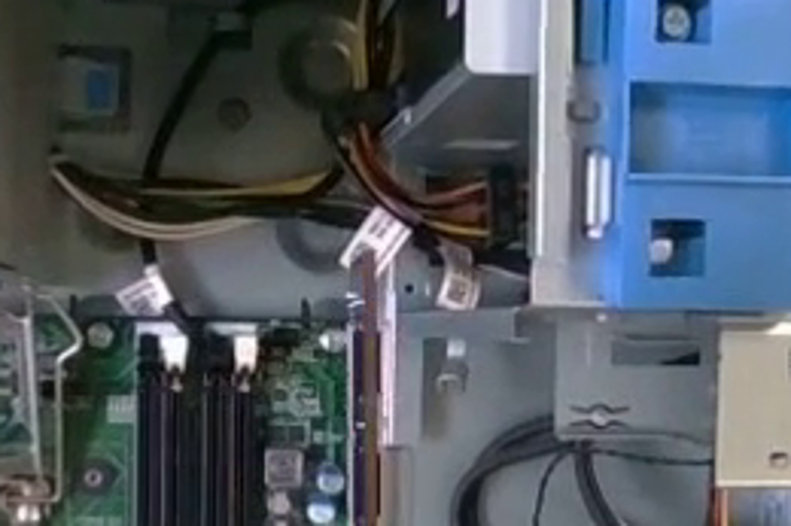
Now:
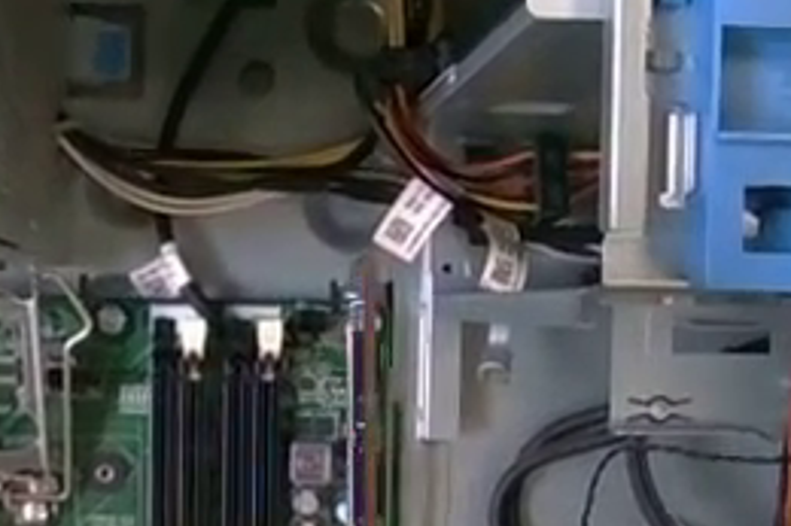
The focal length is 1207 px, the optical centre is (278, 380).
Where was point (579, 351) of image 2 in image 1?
[530, 364]
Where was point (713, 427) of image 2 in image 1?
[649, 432]
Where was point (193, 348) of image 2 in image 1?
[175, 361]
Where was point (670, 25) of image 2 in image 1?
[589, 80]
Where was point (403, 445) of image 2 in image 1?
[369, 451]
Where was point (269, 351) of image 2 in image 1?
[245, 364]
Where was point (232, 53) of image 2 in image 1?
[211, 90]
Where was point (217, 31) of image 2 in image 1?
[197, 71]
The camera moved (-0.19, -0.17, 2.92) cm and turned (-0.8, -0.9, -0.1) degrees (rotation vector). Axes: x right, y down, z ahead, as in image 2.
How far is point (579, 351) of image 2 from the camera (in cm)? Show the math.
Same point in image 1: (530, 364)
Lens distortion: small
Corrected for the turn = (530, 364) rotated by (0.8, 0.9, 0.1) degrees = (550, 348)
Disparity in x = 550 - 579 = -29 px
Pixels from centre = 550 - 278 = 272 px
Depth = (focal length · move right - pixels from centre · move ahead) / disparity = (1207 · (-0.19) - 272 · 2.92) / (-29) = (-229.33 - 794.24) / (-29) = -1023.57 / (-29) = 35.3 cm
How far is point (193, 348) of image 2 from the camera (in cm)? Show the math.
Same point in image 1: (175, 361)
Lens distortion: small
Corrected for the turn = (175, 361) rotated by (0.8, 0.9, 0.1) degrees = (194, 344)
Disparity in y = 344 - 348 = -4 px, too small to triangulate
Estimated depth ≈ 33.0 cm
